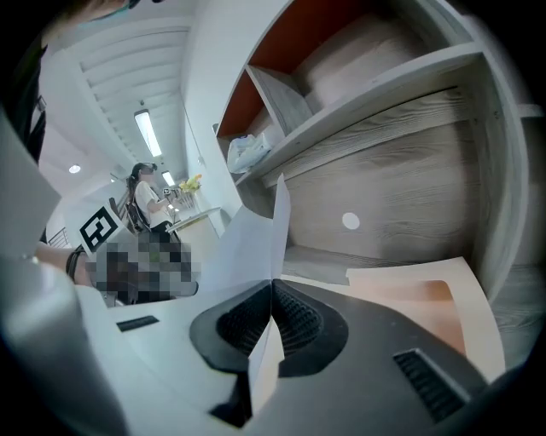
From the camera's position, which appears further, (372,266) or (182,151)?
(182,151)

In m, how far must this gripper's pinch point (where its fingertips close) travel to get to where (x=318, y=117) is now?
0.210

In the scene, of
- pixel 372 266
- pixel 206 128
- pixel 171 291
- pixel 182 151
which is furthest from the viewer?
pixel 182 151

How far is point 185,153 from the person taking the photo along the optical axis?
2306 millimetres

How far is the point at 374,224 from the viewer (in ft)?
0.861

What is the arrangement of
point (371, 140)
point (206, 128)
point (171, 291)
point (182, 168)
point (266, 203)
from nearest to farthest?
point (171, 291), point (371, 140), point (266, 203), point (206, 128), point (182, 168)

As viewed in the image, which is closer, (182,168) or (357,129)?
(357,129)

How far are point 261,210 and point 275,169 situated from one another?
0.584 ft

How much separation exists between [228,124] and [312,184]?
362 millimetres

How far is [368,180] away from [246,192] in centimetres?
40.6

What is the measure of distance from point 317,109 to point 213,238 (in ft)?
3.498

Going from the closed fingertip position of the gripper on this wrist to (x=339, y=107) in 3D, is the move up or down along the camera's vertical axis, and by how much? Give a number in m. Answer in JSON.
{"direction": "up", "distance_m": 0.191}

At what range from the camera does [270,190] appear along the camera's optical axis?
529 millimetres

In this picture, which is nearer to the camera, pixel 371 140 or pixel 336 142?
pixel 371 140

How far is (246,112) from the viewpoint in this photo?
0.361 metres

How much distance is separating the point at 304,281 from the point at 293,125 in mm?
370

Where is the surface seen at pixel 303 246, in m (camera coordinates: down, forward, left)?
(0.122, 0.524, -0.130)

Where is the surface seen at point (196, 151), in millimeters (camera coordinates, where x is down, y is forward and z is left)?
(-842, 1383, 954)

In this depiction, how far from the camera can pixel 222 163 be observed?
0.879m

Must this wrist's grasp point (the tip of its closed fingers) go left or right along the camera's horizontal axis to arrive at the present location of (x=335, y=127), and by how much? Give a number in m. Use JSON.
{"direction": "right", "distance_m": 0.125}

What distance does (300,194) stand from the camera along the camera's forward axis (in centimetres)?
41.9

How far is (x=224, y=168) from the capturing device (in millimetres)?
863

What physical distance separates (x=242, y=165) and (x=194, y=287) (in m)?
0.272

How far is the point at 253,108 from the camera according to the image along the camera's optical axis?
350 millimetres

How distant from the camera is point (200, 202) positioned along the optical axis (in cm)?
104.0

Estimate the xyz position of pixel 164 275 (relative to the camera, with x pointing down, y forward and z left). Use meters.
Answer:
(0.072, 0.124, 0.134)

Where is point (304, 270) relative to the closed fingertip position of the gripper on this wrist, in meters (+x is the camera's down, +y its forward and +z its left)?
(0.112, 0.272, -0.106)
